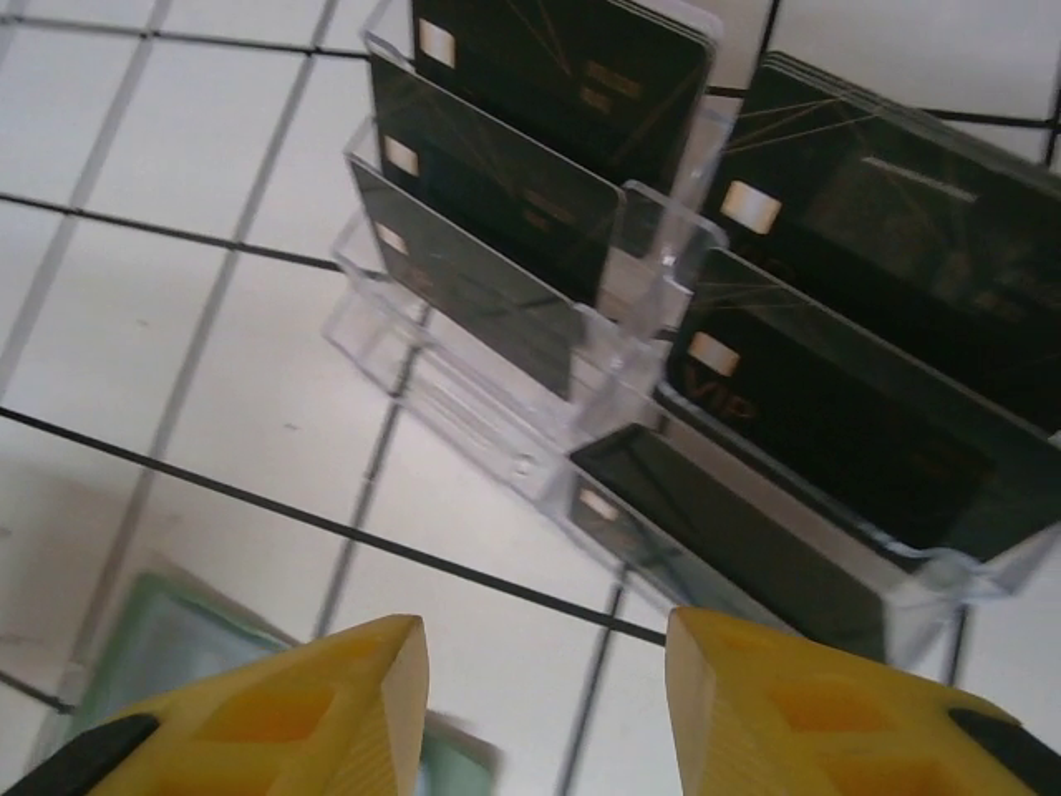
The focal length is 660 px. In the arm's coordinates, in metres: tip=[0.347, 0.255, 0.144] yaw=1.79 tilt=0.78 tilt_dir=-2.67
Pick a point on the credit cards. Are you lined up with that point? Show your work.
Credit cards: pixel (547, 67)
Going straight down, the gripper lands at: (638, 618)
Error right in the picture ~ -0.002 m
Error up in the picture ~ 0.124 m
Picture right, in the arm's axes = (cos(yaw), sin(yaw)) = (cos(1.79), sin(1.79)) = (-0.217, 0.976)
Picture up, in the arm's axes = (-sin(yaw), cos(yaw)) = (-0.976, -0.217)
Move = error right * picture right + error up * picture up = -0.002 * (-0.217, 0.976) + 0.124 * (-0.976, -0.217) = (-0.121, -0.029) m
Target = tip + move = (0.347, 0.255) + (-0.121, -0.029) = (0.226, 0.226) m
Distance to move = sqrt((-0.121)**2 + (-0.029)**2) = 0.124 m
Lined up (within 0.02 m)? 0.124 >= 0.02, so no
